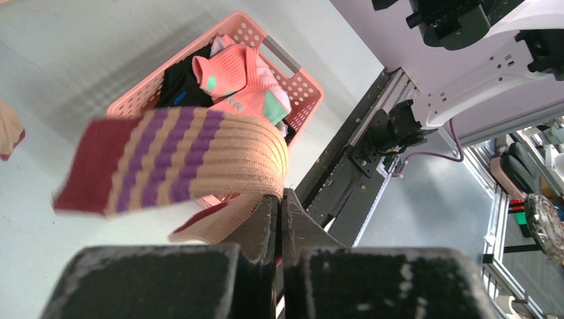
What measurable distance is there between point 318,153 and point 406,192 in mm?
265

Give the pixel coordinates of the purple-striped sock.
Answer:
[199, 156]

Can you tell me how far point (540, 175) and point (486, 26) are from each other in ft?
3.853

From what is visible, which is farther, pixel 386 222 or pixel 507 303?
pixel 507 303

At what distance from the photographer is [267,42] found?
1.616 feet

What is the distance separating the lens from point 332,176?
57.7cm

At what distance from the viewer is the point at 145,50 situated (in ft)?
1.503

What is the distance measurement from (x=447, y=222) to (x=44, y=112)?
852 millimetres

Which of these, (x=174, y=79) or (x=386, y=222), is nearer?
(x=174, y=79)

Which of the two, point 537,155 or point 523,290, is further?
point 537,155

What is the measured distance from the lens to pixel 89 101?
1.291ft

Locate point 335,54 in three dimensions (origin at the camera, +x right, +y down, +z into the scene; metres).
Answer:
(0.130, -0.267, 0.713)

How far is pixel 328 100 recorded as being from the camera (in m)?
0.648

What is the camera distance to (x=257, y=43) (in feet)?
1.635

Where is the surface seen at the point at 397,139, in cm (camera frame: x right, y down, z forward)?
(23.7, -4.3, 59.3)

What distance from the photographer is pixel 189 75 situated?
40.1 cm

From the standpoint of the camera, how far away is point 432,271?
32 millimetres

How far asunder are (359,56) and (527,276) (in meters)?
2.966
